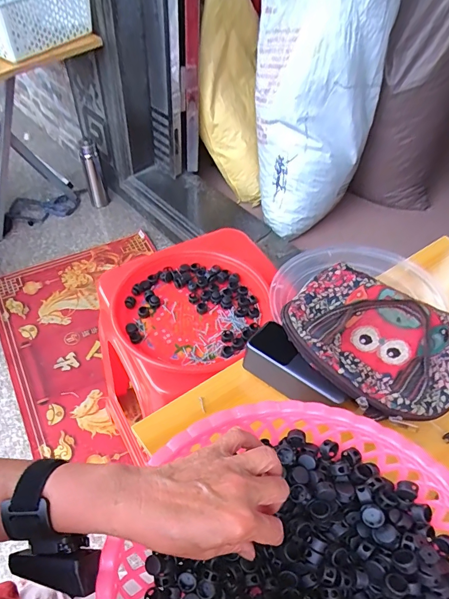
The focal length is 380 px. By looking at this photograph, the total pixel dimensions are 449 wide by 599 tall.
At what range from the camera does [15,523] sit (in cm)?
21.2

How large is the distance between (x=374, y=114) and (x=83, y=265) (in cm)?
99.7

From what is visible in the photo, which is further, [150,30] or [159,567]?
[150,30]

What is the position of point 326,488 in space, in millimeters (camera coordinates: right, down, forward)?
(88, 167, 308)

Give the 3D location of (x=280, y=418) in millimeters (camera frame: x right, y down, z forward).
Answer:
(51, 117, 348)

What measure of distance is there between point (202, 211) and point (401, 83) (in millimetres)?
653

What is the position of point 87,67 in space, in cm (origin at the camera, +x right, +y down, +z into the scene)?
(-44.7, -66.5, 140.1)

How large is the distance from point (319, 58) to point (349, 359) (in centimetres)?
105.9

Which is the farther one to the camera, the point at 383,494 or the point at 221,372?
the point at 221,372

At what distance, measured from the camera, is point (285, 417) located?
34.7cm

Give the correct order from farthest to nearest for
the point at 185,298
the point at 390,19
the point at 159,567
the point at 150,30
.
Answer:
the point at 150,30, the point at 390,19, the point at 185,298, the point at 159,567

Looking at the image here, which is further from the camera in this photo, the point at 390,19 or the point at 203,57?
the point at 203,57

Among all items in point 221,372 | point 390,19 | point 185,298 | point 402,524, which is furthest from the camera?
point 390,19

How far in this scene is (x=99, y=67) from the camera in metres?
1.43

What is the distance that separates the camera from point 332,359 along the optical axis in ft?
1.40

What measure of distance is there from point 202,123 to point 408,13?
0.62 metres

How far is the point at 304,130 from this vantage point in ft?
4.48

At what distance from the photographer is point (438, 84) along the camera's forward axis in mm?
1396

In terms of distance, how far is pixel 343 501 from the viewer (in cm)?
31.0

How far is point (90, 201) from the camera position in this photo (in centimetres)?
160.9

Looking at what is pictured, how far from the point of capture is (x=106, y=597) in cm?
22.1

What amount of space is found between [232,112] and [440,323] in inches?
49.67

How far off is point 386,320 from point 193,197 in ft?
3.95
